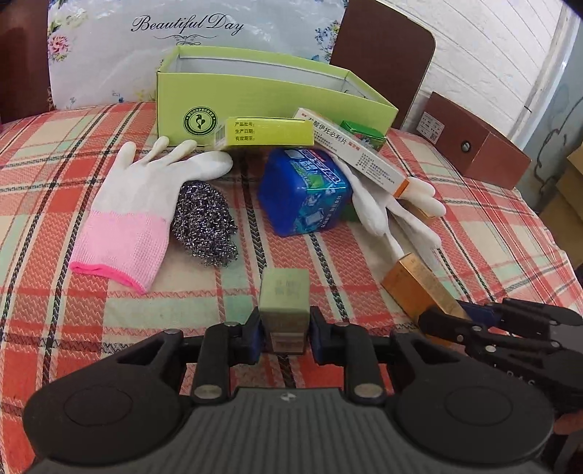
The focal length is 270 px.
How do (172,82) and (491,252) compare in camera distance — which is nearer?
(172,82)

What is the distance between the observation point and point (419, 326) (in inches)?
7.25

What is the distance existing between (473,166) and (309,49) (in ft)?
1.200

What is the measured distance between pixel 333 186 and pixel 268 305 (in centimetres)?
11.7

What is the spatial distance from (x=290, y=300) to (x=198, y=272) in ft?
0.303

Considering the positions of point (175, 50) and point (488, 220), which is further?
point (488, 220)

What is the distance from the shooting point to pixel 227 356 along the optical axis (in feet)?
0.262

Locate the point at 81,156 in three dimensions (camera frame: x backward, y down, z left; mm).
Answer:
(-223, -99, 226)

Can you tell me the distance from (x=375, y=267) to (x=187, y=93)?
0.786 ft

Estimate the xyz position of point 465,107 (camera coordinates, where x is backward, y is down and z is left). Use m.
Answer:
(-0.516, -0.358, -0.459)

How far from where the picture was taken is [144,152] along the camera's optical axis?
248 millimetres

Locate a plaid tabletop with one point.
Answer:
[54, 175]

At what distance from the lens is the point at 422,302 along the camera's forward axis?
7.30 inches

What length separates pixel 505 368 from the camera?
102 mm

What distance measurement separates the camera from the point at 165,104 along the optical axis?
8.74 inches

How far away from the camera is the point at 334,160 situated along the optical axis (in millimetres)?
215

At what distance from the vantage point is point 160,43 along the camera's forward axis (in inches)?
11.32

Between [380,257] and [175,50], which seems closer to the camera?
[380,257]
